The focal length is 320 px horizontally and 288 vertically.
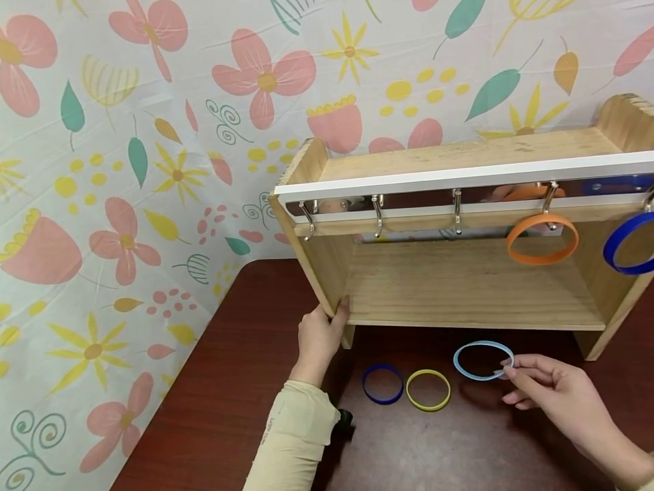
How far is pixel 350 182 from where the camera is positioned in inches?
12.60

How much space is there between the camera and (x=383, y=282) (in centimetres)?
56.2

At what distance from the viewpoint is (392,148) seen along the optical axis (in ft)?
1.669

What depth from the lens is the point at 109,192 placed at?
21.08 inches

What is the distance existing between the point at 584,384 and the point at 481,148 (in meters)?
0.338

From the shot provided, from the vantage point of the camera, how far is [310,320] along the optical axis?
511 mm

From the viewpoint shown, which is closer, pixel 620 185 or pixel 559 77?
pixel 620 185

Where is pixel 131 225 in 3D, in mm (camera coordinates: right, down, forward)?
(-332, -37, 574)

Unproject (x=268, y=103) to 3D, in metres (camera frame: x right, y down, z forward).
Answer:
(-0.088, -0.240, 0.498)

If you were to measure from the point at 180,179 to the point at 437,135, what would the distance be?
1.618 feet

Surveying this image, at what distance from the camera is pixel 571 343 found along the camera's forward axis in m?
0.489

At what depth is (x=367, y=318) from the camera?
0.512 meters

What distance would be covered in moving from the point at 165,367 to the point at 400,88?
657 millimetres

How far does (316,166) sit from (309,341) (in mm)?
288

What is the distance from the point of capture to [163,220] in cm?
63.9

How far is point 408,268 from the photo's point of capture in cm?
56.9

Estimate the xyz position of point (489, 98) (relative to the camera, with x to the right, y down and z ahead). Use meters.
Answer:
(0.227, -0.229, 0.438)

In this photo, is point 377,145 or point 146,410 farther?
point 146,410

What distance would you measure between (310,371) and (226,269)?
45.9 centimetres

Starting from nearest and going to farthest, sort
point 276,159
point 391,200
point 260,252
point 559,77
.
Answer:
point 559,77, point 276,159, point 391,200, point 260,252

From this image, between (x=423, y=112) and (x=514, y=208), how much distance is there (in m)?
0.242

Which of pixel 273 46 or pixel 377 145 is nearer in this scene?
pixel 273 46

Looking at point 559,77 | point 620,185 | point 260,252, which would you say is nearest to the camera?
point 620,185
